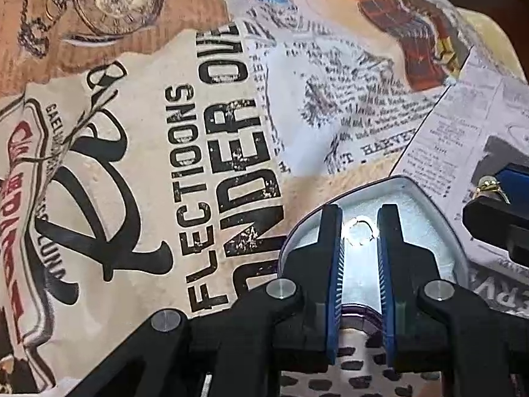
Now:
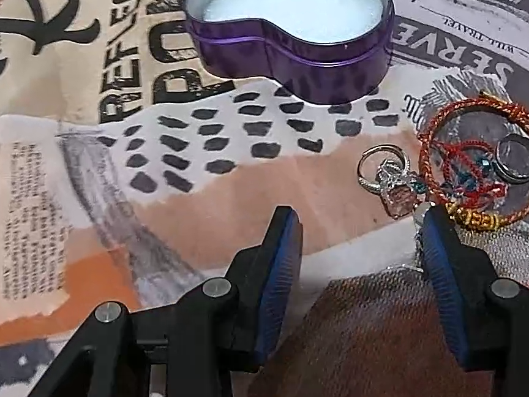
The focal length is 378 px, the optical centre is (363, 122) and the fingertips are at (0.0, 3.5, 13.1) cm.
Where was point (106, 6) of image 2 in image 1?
[172, 227]
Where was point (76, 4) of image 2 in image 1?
[136, 219]
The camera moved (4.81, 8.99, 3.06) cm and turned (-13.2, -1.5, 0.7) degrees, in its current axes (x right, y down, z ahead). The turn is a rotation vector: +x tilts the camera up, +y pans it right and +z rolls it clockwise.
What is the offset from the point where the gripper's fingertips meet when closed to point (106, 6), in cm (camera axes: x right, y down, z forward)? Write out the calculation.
In image 1: (172, 227)
Lens distortion: too large to triangulate
Depth by eye ~ 18.7 cm
Right of the camera ~ -16.0 cm
Down from the camera ~ -7.2 cm
From the fingertips = (right, down, depth) - fingertips = (-16.0, -7.2, 18.7) - (0.0, 3.5, 13.1) = (-16.0, -10.7, 5.6) cm
Would closing now pinch that exact spot? no
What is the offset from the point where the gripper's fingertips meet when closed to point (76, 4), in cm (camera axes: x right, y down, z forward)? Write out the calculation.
In image 1: (136, 219)
Lens distortion: too large to triangulate
Depth by eye ~ 18.0 cm
Right of the camera ~ -18.3 cm
Down from the camera ~ -7.5 cm
From the fingertips = (right, down, depth) - fingertips = (-18.3, -7.5, 18.0) - (0.0, 3.5, 13.1) = (-18.3, -11.0, 4.9) cm
Would closing now pinch that exact spot? no
